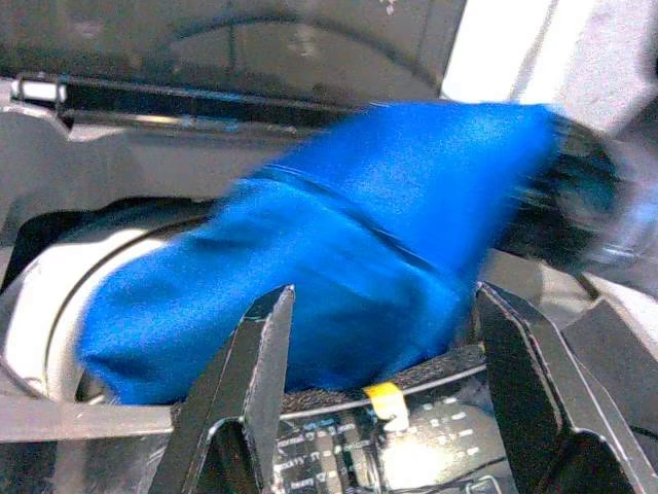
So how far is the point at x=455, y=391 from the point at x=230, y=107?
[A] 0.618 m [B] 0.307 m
[B] 0.307 m

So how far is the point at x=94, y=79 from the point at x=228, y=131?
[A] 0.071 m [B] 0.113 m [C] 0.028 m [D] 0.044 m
[B] 0.113 m

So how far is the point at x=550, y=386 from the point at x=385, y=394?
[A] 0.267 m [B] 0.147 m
[B] 0.147 m

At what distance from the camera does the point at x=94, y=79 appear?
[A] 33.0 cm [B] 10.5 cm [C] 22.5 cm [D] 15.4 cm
[A] 33.0 cm

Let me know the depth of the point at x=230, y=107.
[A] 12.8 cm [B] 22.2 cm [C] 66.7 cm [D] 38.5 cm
[D] 38.5 cm

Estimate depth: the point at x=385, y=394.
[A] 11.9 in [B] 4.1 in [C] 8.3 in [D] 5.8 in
[C] 8.3 in

